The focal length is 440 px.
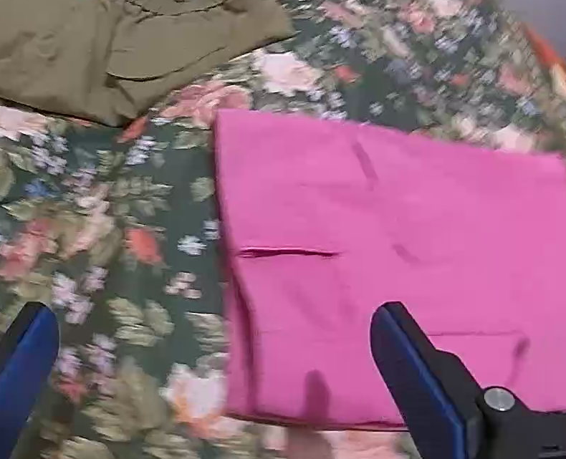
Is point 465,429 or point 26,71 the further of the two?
point 26,71

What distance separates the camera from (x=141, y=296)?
0.191m

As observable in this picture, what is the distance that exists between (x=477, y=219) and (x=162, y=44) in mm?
327

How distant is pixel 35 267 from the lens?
226mm

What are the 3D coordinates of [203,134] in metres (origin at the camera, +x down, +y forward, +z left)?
(-0.060, 0.272, 0.050)

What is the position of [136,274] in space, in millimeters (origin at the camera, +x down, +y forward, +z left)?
(22, 197, 68)

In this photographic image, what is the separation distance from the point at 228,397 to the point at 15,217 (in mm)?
209

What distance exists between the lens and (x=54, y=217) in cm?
25.9

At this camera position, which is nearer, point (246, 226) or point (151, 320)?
point (151, 320)

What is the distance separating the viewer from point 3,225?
10.43 inches

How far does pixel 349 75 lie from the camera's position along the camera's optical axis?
0.359m

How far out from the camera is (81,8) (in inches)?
15.10

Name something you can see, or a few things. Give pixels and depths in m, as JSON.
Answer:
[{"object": "floral bedspread", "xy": [84, 230], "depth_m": 0.217}]

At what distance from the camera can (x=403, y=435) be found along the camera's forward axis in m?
0.163

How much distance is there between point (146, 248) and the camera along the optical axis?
0.209m

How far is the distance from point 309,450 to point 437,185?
0.720ft

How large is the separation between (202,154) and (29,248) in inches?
5.00

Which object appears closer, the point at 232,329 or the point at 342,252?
the point at 232,329
